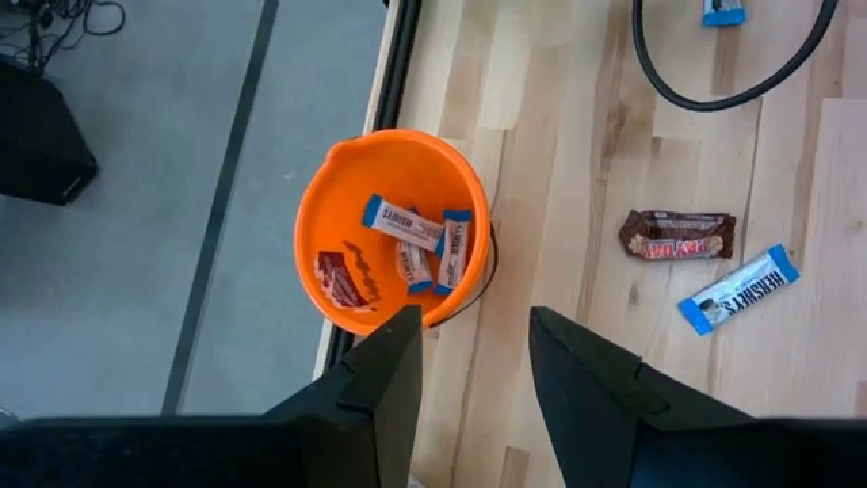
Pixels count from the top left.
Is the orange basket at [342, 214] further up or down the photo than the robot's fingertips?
The orange basket at [342, 214] is further up in the photo.
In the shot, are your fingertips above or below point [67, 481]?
The fingertips appear above point [67, 481] in the shot.
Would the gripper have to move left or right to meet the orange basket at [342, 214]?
left
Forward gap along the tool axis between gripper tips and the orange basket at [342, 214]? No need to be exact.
About 30 cm, forward only.
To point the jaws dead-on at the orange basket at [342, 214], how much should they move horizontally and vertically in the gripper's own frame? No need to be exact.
Move 10 cm left and 6 cm down.
